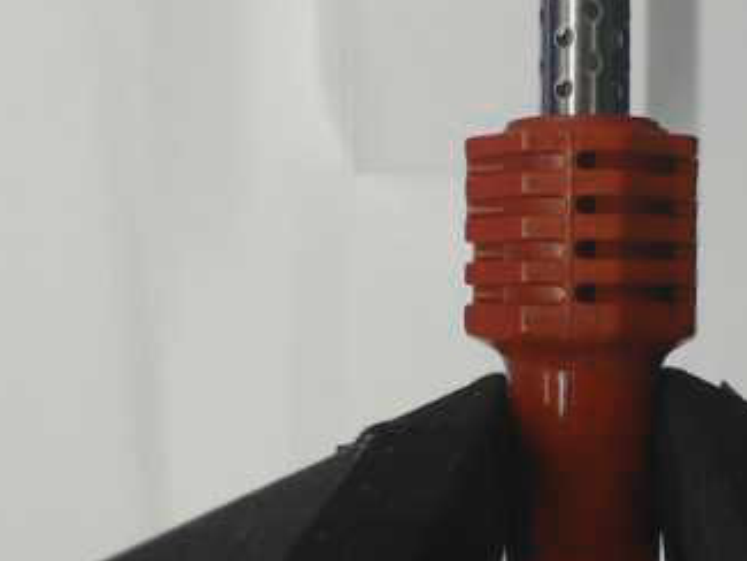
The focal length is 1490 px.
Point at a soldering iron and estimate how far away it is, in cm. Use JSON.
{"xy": [580, 396], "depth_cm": 14.9}
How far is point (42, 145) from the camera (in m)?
0.299
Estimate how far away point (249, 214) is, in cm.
30.5
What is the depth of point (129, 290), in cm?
30.5
